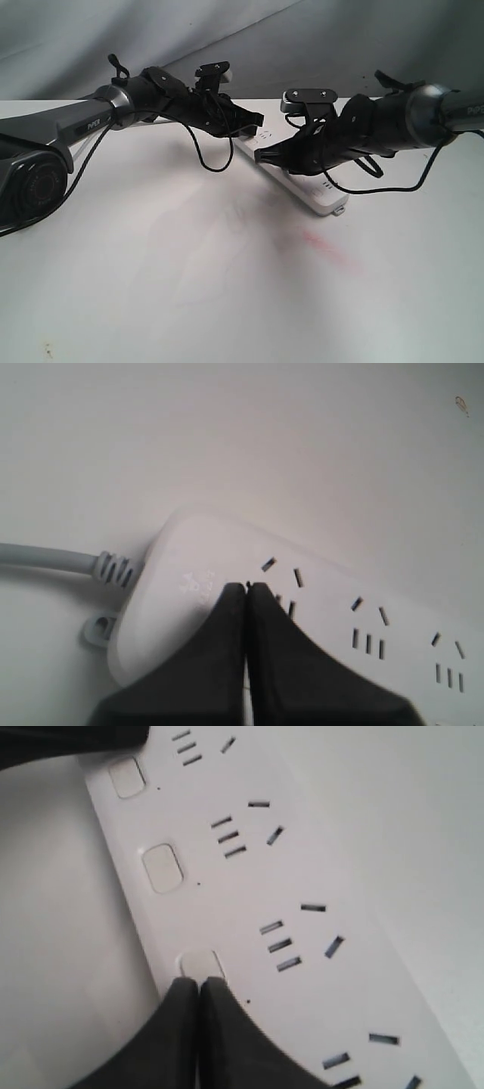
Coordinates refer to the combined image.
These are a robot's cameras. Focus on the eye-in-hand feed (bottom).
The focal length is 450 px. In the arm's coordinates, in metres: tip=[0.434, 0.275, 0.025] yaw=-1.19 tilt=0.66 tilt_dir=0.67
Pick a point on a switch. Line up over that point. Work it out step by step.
Switch: pixel (203, 962)
Spot straight below the gripper: (220, 1033)
Gap right in the image ≈ -0.002 m
Gap up in the image ≈ 0.022 m
Image right, in the arm's axes = (cos(yaw), sin(yaw)) = (cos(-1.19), sin(-1.19)) = (0.372, -0.928)
Image up, in the arm's axes = (-sin(yaw), cos(yaw)) = (0.928, 0.372)
Move = gap right × image right + gap up × image up = -0.002 × (0.372, -0.928) + 0.022 × (0.928, 0.372) = (0.020, 0.010) m
Goal = tip + move = (0.434, 0.275) + (0.020, 0.010) = (0.454, 0.285) m
Distance to move = √(0.020² + 0.010²) = 0.022 m
Already lined up (within 0.02 m)? 0.022 ≥ 0.02, so no
